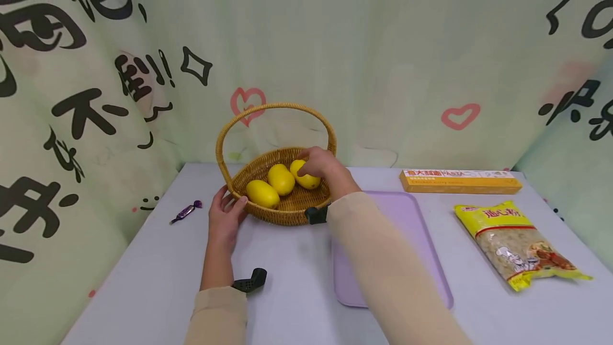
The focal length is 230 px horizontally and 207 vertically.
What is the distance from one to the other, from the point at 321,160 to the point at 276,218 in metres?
0.189

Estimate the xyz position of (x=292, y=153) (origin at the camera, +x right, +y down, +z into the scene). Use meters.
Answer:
(-0.016, -0.059, 0.678)

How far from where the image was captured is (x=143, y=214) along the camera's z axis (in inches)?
24.75

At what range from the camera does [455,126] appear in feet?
1.952

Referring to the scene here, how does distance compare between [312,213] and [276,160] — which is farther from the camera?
[276,160]

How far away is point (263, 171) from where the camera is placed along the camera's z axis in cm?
66.6

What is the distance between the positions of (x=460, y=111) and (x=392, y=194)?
0.276 m

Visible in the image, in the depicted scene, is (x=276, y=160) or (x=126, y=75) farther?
(x=276, y=160)

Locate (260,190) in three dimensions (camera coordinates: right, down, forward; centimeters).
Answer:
(-8.9, 5.0, 55.7)

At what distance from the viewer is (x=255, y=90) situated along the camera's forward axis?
0.575 meters

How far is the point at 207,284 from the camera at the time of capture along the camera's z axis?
40.2 centimetres

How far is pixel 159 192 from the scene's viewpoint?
629 millimetres

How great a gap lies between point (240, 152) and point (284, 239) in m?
0.320

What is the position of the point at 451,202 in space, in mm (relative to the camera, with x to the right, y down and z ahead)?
(393, 86, 599)

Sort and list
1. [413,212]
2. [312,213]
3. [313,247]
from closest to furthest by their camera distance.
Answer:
[312,213] < [313,247] < [413,212]

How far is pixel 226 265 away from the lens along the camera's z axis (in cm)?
43.9

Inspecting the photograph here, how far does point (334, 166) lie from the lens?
1.362 ft

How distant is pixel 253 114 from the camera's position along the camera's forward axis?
2.003 ft

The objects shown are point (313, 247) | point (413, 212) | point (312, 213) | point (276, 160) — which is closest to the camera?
point (312, 213)

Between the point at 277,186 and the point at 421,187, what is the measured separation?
37.9cm

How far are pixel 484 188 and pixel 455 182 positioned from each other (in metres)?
0.075

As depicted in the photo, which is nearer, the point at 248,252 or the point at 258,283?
the point at 258,283

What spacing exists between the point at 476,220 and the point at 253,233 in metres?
0.499
